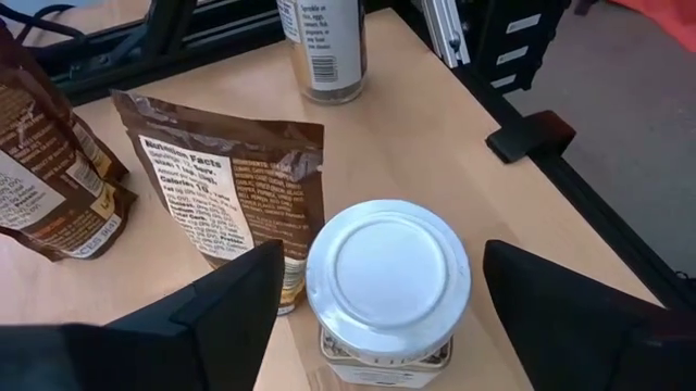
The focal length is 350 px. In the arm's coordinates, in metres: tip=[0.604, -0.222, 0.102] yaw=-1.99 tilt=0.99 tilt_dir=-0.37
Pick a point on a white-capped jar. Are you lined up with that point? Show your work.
White-capped jar: pixel (388, 276)
Going straight down, the gripper lands at: (383, 260)
Gap right in the image ≈ 0.000 m
Gap up in the image ≈ -0.011 m
Image right, in the arm's axes = (cos(yaw), sin(yaw)) = (cos(-1.99), sin(-1.99)) = (-0.407, -0.913)
Image up, in the arm's axes = (-sin(yaw), cos(yaw)) = (0.913, -0.407)
Move = gap right · image right + gap up · image up = 0.000 · (-0.407, -0.913) + (-0.011) · (0.913, -0.407) = (-0.010, 0.004) m
New position = tip + move = (0.604, -0.222) + (-0.010, 0.004) = (0.594, -0.218) m
Distance to move = √((-0.010)² + 0.004²) = 0.011 m
Lined up (within 0.02 m)? 0.011 < 0.02, so yes
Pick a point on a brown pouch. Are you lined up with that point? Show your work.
Brown pouch: pixel (235, 196)
Going straight down, the gripper lands at: (383, 260)
Gap right in the image ≈ -0.054 m
Gap up in the image ≈ 0.031 m
Image right, in the arm's axes = (cos(yaw), sin(yaw)) = (cos(-1.99), sin(-1.99)) = (-0.407, -0.913)
Image up, in the arm's axes = (-sin(yaw), cos(yaw)) = (0.913, -0.407)
Move = gap right · image right + gap up · image up = -0.054 · (-0.407, -0.913) + 0.031 · (0.913, -0.407) = (0.050, 0.037) m
New position = tip + move = (0.604, -0.222) + (0.050, 0.037) = (0.654, -0.185) m
Distance to move = √(0.050² + 0.037²) = 0.062 m
Lined up (within 0.02 m)? 0.062 ≥ 0.02, so no
